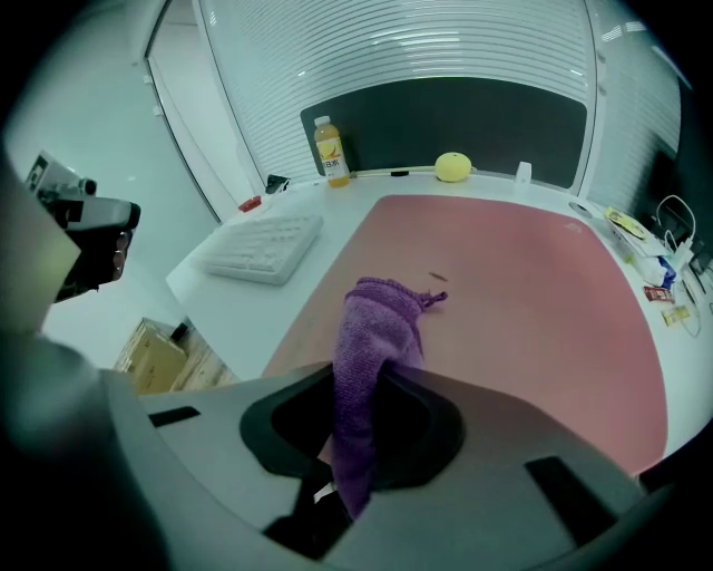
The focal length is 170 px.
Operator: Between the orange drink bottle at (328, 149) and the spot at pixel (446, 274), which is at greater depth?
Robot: Out of the orange drink bottle at (328, 149) and the spot at pixel (446, 274), the one further from the camera is the orange drink bottle at (328, 149).
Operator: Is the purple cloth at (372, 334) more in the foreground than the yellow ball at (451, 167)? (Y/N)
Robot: Y
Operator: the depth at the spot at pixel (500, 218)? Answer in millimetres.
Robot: Looking through the camera, the spot at pixel (500, 218) is about 210 millimetres away.
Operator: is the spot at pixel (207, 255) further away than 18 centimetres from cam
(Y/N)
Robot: Y
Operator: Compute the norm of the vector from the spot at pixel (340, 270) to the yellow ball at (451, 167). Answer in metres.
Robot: From the spot at pixel (340, 270) to the yellow ball at (451, 167) it is 0.351 metres.
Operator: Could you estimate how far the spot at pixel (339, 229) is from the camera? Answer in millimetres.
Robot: In camera coordinates, the spot at pixel (339, 229) has a depth of 273 millimetres.
